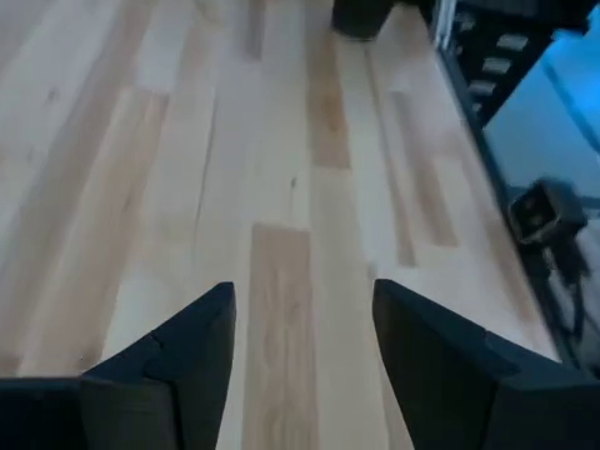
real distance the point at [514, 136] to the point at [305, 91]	200.2 cm
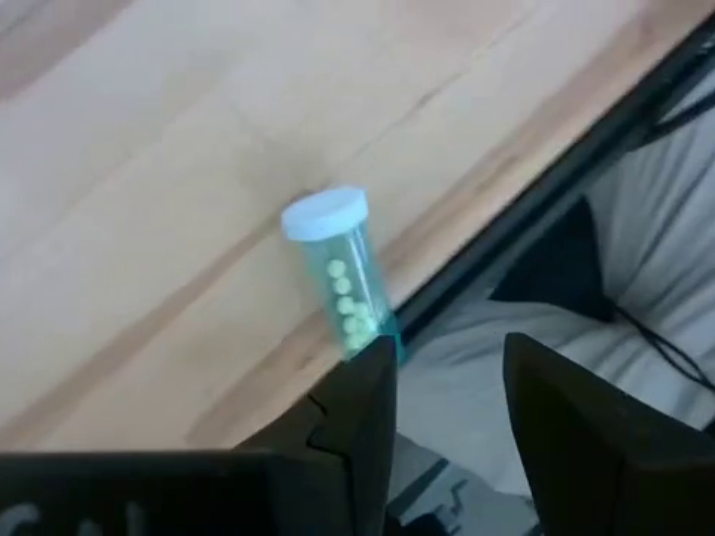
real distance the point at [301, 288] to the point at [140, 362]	6.0 cm
